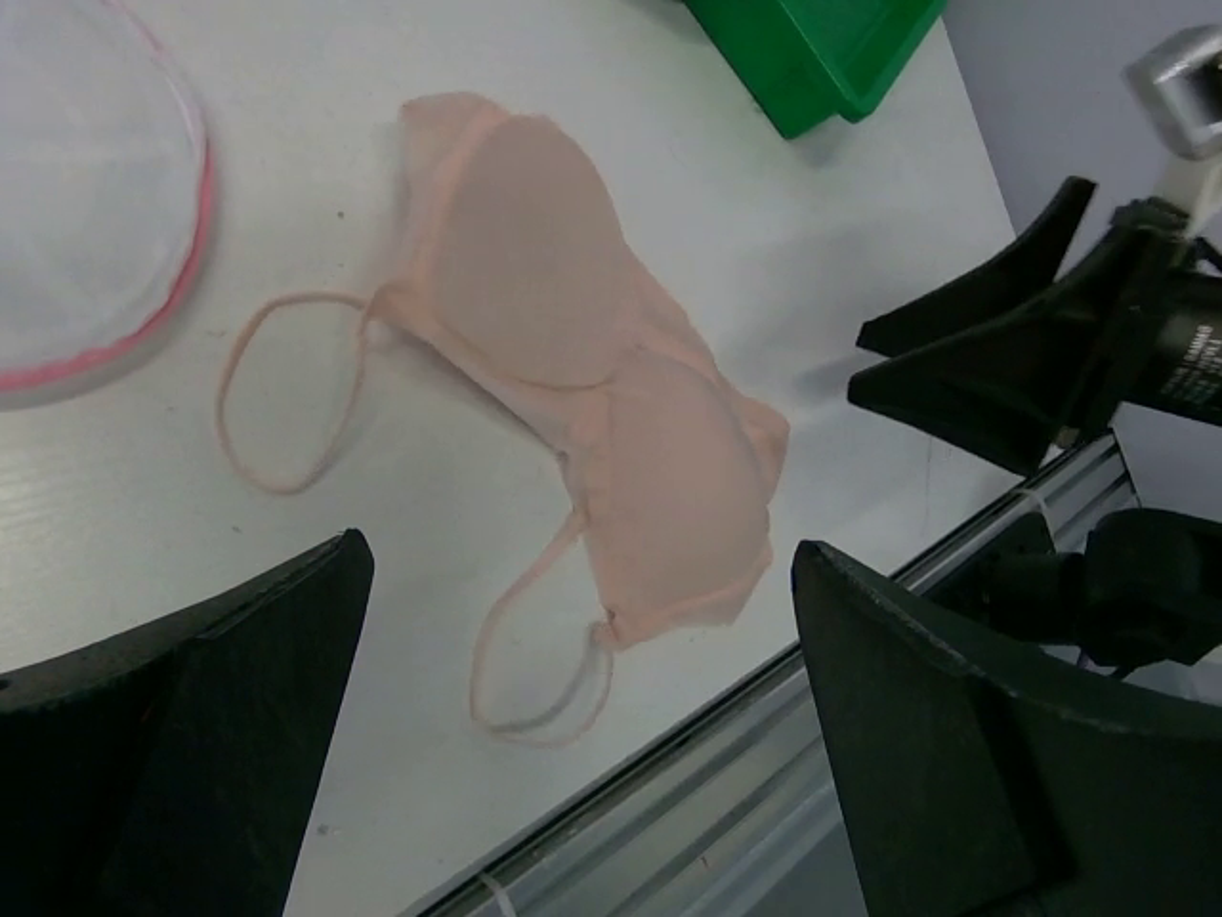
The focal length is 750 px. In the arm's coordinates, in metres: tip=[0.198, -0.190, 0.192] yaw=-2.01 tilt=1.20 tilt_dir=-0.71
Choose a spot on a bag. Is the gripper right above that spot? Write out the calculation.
Bag: pixel (84, 213)
Spot straight below the gripper: (331, 591)
Offset right in the picture ≈ -0.101 m
Offset up in the picture ≈ 0.131 m
Picture right, in the arm's axes = (cos(yaw), sin(yaw)) = (cos(-2.01), sin(-2.01)) = (-0.425, -0.905)
Picture up, in the arm's axes = (-sin(yaw), cos(yaw)) = (0.905, -0.425)
Move = offset right × picture right + offset up × picture up = -0.101 × (-0.425, -0.905) + 0.131 × (0.905, -0.425) = (0.161, 0.036) m
Target = tip + move = (0.198, -0.190) + (0.161, 0.036) = (0.359, -0.154) m
Distance to move = √(0.161² + 0.036²) = 0.165 m
Lined up (within 0.02 m)? 0.165 ≥ 0.02, so no
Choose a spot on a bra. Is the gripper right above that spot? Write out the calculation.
Bra: pixel (554, 325)
Spot straight below the gripper: (331, 591)
Offset right in the picture ≈ 0.096 m
Offset up in the picture ≈ 0.137 m
Picture right, in the arm's axes = (cos(yaw), sin(yaw)) = (cos(-2.01), sin(-2.01)) = (-0.425, -0.905)
Picture up, in the arm's axes = (-sin(yaw), cos(yaw)) = (0.905, -0.425)
Move = offset right × picture right + offset up × picture up = 0.096 × (-0.425, -0.905) + 0.137 × (0.905, -0.425) = (0.083, -0.145) m
Target = tip + move = (0.198, -0.190) + (0.083, -0.145) = (0.281, -0.335) m
Distance to move = √(0.083² + (-0.145)²) = 0.167 m
Lined up (within 0.02 m)? 0.167 ≥ 0.02, so no
